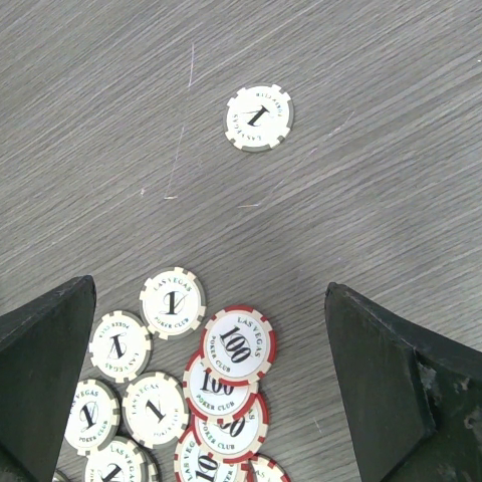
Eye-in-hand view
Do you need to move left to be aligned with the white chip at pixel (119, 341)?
Yep
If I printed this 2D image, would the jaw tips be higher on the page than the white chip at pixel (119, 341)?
Yep
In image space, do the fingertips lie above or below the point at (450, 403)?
Above
